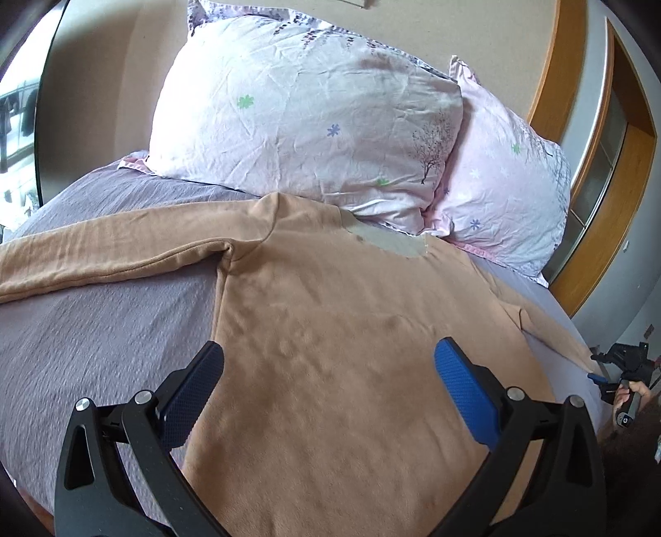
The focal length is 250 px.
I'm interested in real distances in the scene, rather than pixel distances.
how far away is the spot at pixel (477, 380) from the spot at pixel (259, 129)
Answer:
365 mm
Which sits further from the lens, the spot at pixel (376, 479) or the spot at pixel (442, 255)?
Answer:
the spot at pixel (442, 255)
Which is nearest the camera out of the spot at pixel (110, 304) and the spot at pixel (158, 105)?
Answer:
the spot at pixel (110, 304)
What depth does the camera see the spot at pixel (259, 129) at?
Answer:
309 mm
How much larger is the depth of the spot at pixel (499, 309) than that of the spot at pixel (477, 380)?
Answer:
254 mm
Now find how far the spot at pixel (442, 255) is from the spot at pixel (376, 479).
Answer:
379 mm
